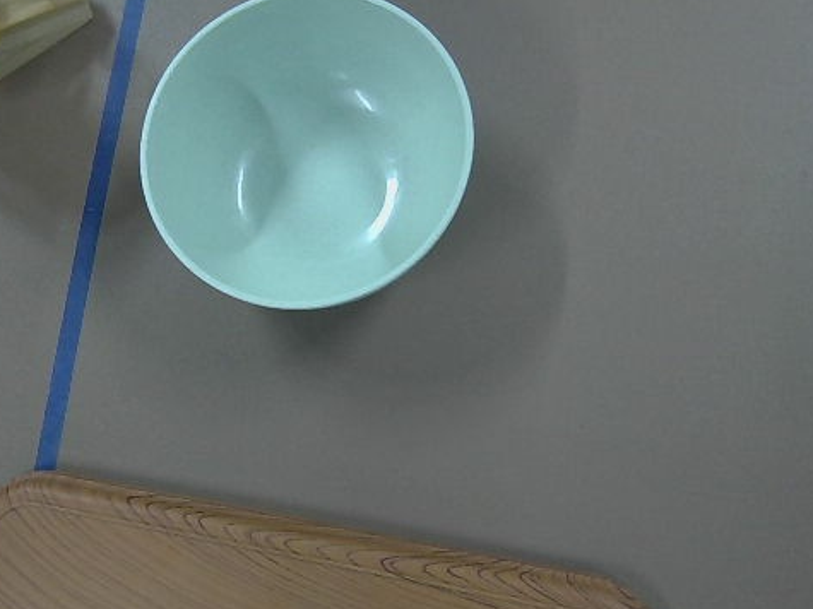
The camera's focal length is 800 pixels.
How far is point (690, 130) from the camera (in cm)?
35.8
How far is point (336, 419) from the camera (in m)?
0.353
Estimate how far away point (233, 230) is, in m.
0.358
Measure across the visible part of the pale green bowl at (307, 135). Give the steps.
Real size ≈ 13.4 cm
Opposite edges: (141, 147), (471, 147)
Size in the image = 471 − 141 = 330 px
